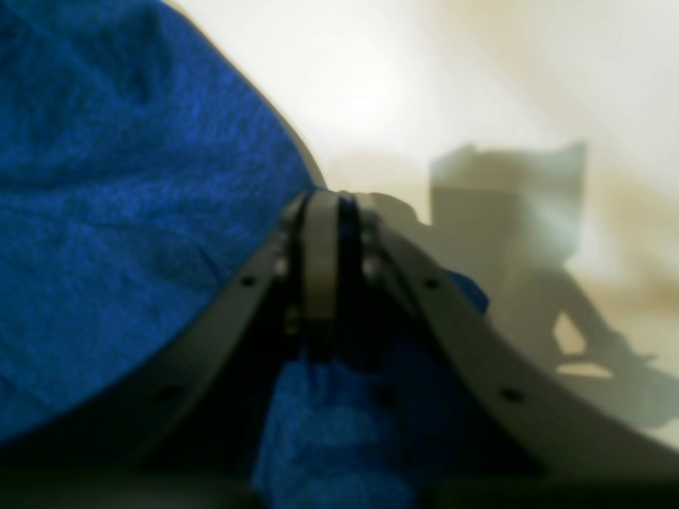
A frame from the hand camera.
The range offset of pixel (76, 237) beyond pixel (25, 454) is 4 inches.
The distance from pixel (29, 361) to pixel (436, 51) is 8 inches.
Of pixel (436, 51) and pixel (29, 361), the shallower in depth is pixel (436, 51).
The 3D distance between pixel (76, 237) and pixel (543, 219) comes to 6 inches.
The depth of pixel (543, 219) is 5 inches.
